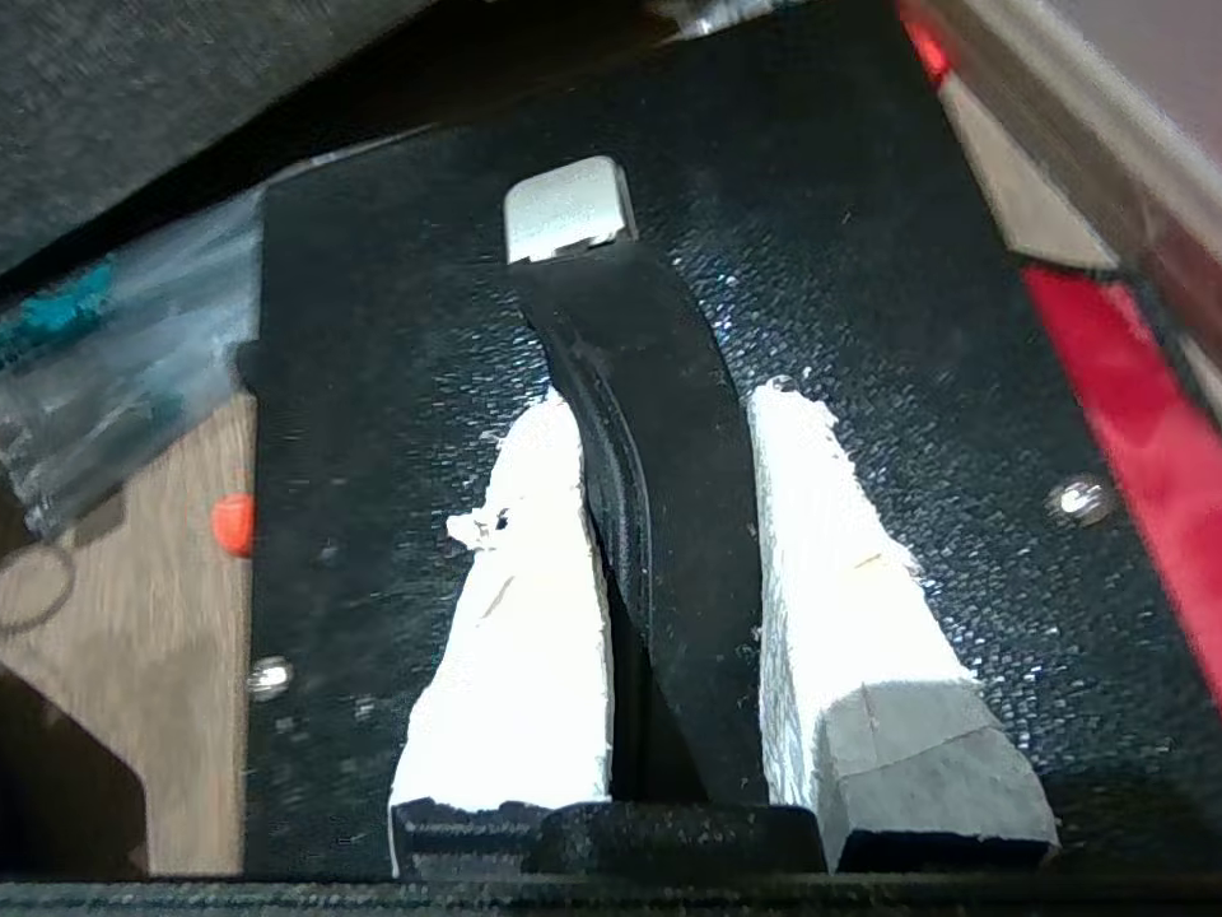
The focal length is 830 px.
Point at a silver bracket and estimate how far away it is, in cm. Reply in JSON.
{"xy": [564, 212], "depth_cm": 14.0}
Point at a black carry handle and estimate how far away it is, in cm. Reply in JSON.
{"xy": [646, 419], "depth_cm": 11.7}
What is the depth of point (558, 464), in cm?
10.3
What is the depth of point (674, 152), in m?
0.145
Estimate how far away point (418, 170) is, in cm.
15.9
